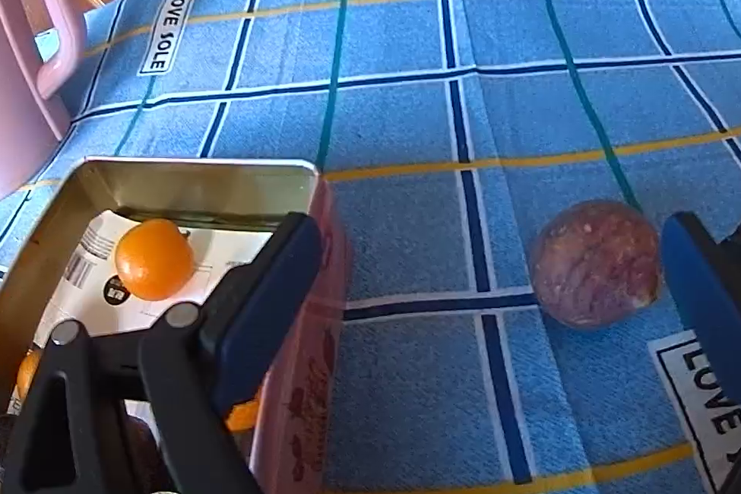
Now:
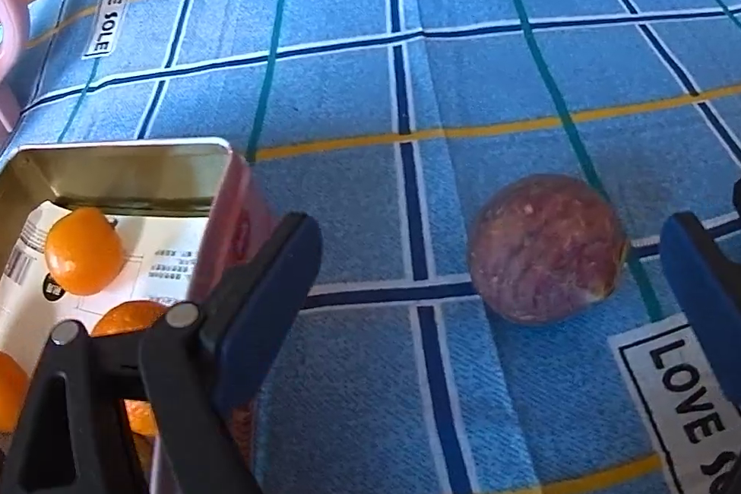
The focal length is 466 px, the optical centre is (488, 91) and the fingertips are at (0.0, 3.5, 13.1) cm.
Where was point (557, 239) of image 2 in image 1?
[611, 253]
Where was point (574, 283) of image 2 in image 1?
[624, 291]
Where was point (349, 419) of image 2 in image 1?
[420, 413]
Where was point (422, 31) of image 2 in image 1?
[475, 68]
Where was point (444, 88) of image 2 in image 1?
[499, 122]
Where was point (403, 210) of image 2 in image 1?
[465, 231]
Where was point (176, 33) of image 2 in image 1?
[236, 57]
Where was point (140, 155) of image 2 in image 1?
[208, 172]
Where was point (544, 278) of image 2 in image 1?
[600, 286]
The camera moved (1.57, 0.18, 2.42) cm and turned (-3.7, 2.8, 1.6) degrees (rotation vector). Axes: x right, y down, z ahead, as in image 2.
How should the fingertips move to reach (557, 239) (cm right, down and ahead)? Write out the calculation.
Match in image 1: (611, 253)
Lens distortion: too large to triangulate
Depth ≈ 12.4 cm
Right of the camera ≈ 1.9 cm
Down from the camera ≈ 4.1 cm
From the fingertips = (right, down, depth) - fingertips = (1.9, 4.1, 12.4) - (0.0, 3.5, 13.1) = (1.9, 0.6, -0.7) cm
Between the fingers? yes
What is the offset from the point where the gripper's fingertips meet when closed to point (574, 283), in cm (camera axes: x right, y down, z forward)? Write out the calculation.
Match in image 1: (624, 291)
Lens distortion: too large to triangulate
Depth ≈ 11.9 cm
Right of the camera ≈ 2.4 cm
Down from the camera ≈ 5.3 cm
From the fingertips = (right, down, depth) - fingertips = (2.4, 5.3, 11.9) - (0.0, 3.5, 13.1) = (2.4, 1.8, -1.2) cm
Between the fingers? maybe
